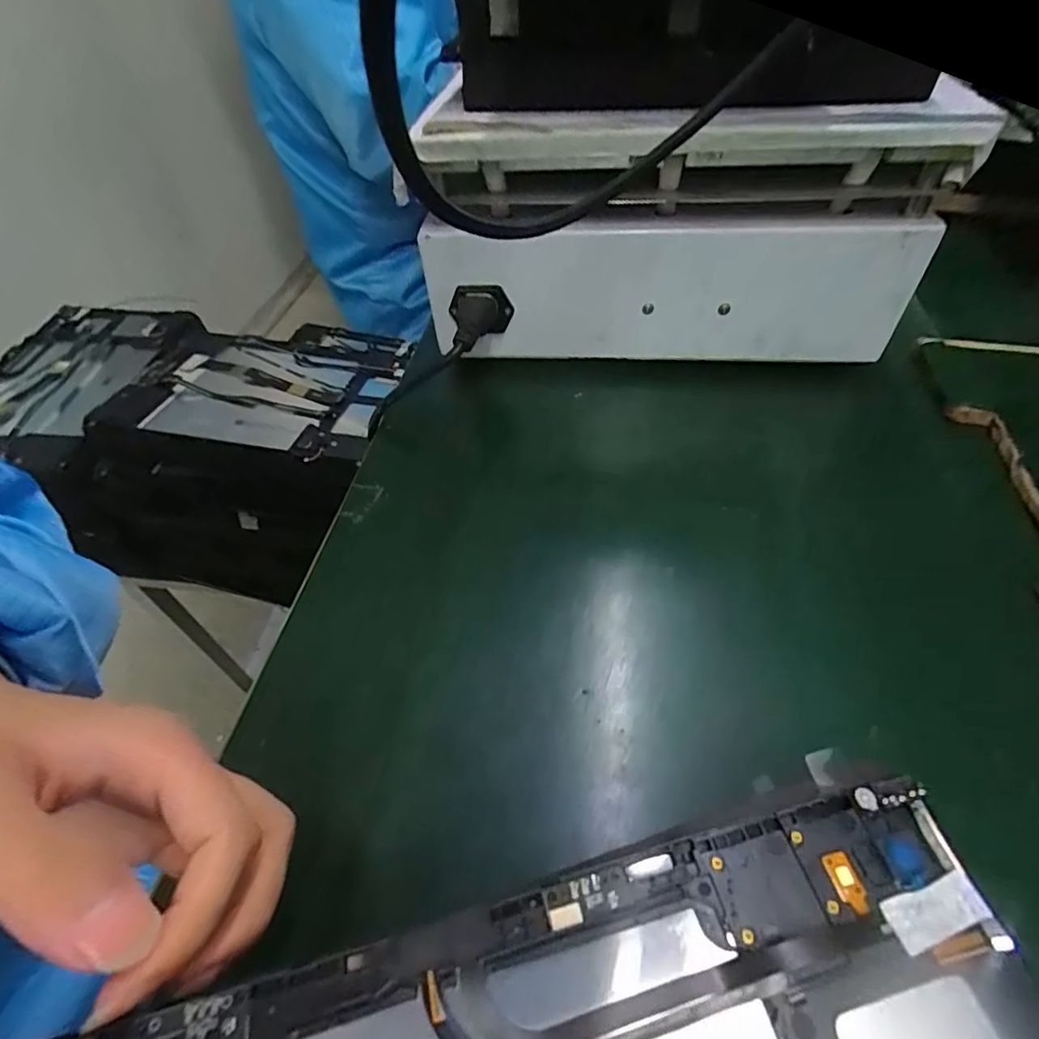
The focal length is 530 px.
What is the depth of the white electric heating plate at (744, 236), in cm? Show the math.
Edges: (412, 143), (995, 143)
Physical span: about 36.5 cm
Span in the image = 995 - 412 = 583 px
Depth = focal length * physical span / span in the image = 530 * 36.5 / 583 = 33.2 cm
